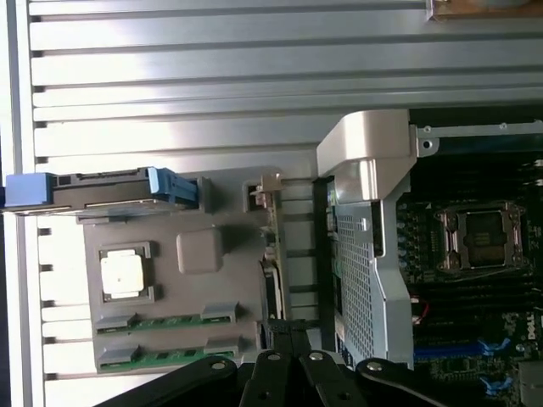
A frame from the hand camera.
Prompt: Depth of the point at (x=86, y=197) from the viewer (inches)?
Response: 8.5 in

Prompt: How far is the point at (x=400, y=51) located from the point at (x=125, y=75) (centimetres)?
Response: 31.7 cm

